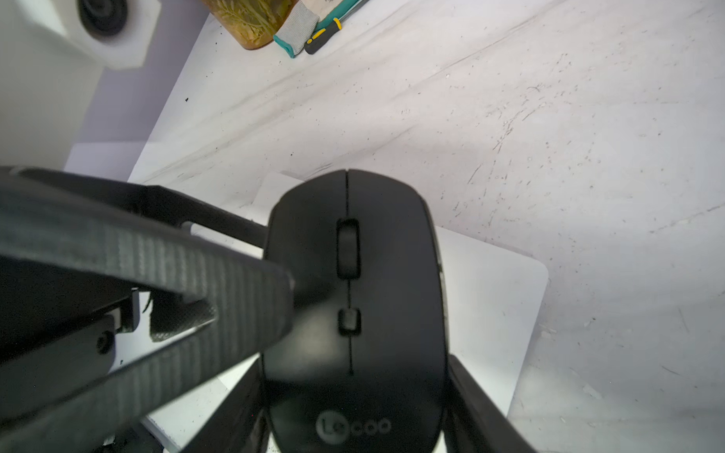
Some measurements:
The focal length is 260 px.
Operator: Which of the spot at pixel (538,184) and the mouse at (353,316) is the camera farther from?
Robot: That would be the spot at pixel (538,184).
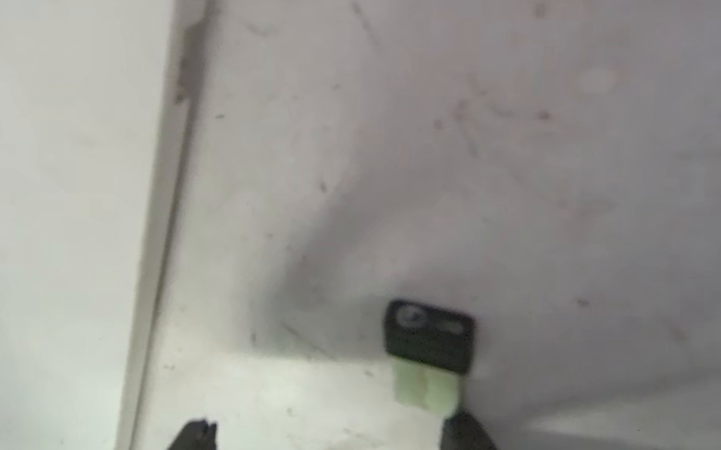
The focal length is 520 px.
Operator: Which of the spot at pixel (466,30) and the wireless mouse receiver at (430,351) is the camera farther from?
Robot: That would be the wireless mouse receiver at (430,351).
